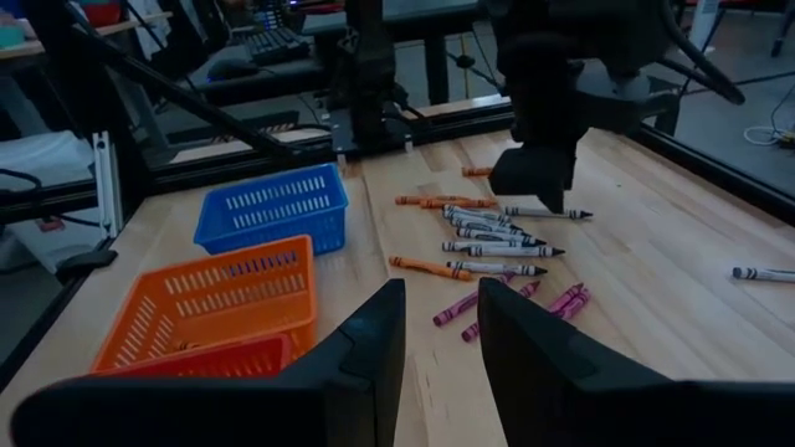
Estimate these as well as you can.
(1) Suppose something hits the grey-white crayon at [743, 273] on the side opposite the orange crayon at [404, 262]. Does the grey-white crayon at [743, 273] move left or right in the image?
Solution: left
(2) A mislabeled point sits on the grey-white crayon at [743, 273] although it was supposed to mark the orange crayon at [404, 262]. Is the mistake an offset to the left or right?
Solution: right
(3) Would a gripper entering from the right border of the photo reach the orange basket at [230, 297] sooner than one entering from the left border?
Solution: no
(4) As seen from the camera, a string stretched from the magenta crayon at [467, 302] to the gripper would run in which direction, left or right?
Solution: left
